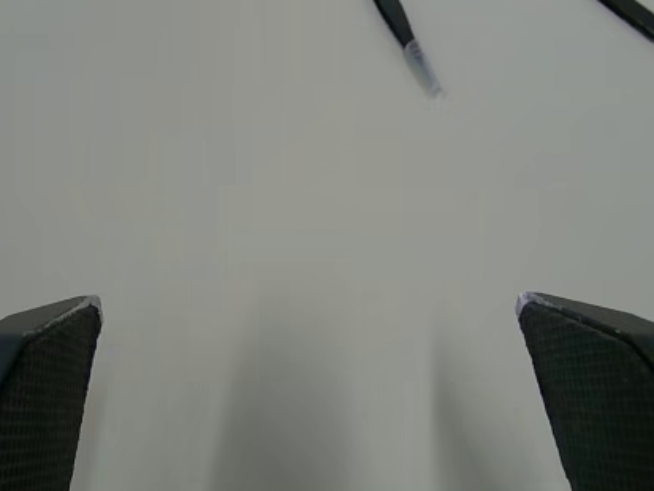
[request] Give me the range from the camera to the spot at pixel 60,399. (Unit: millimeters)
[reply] Roughly 80 mm from the viewpoint.
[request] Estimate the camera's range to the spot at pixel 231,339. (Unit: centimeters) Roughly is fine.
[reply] The depth is 13 cm.
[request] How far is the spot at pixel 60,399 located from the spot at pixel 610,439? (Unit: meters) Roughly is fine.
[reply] About 0.07 m.
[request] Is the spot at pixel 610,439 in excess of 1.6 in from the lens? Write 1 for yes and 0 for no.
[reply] 1
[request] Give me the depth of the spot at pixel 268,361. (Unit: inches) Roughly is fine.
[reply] Depth: 5 in.
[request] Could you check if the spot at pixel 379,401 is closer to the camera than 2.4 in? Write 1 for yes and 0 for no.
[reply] 0
